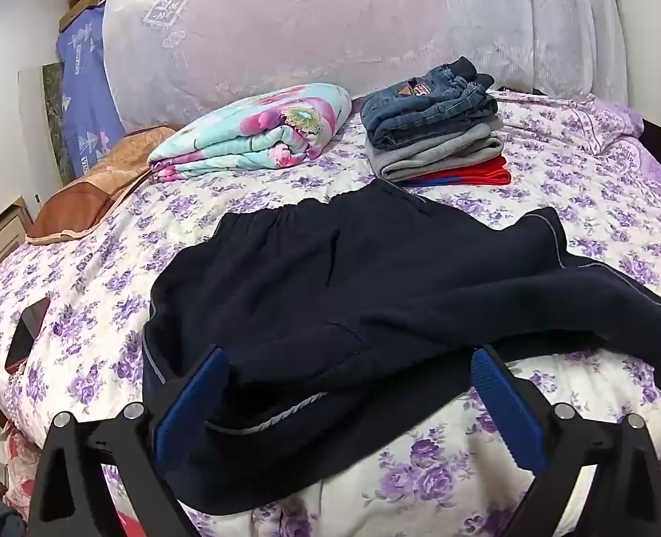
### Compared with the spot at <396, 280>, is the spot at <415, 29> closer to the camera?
Nope.

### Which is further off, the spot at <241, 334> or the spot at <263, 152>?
The spot at <263, 152>.

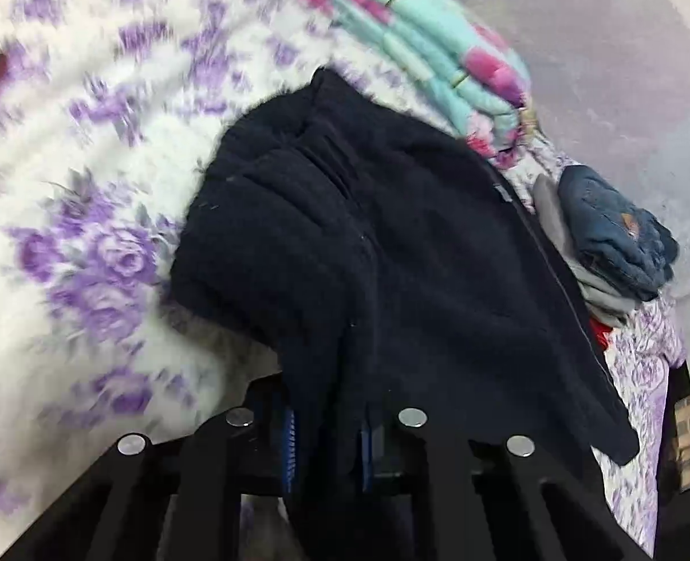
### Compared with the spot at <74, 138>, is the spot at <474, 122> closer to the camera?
Nope.

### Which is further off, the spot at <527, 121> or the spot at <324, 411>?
The spot at <527, 121>.

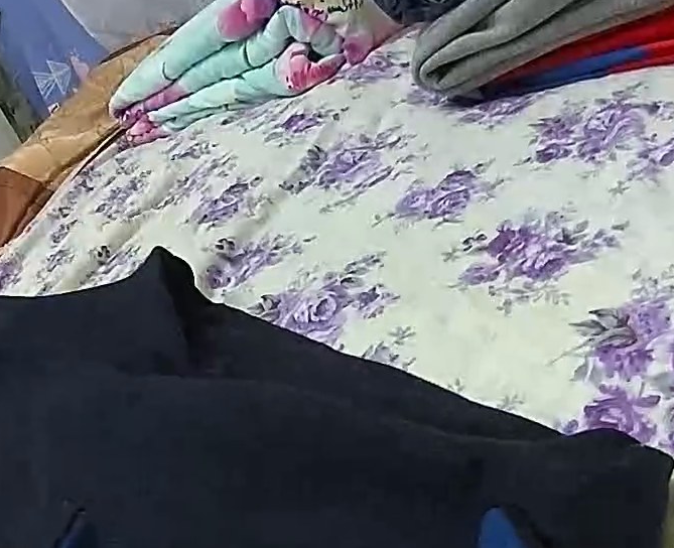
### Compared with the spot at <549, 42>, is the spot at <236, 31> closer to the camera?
Nope.

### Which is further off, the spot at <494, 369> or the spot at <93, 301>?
The spot at <93, 301>.

